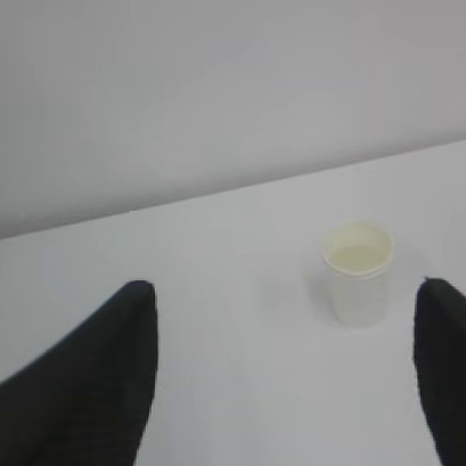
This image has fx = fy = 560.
Depth estimate for the cup, please. Measure in meters. Round it. Answer: The cup has a depth from the camera of 0.52 metres.
Need the cup's length. Measure in meters. Round it. Answer: The longest visible dimension of the cup is 0.10 metres.
I'm curious how wide the cup is. Measure in meters. Round it. Answer: The cup is roughly 0.05 metres across.
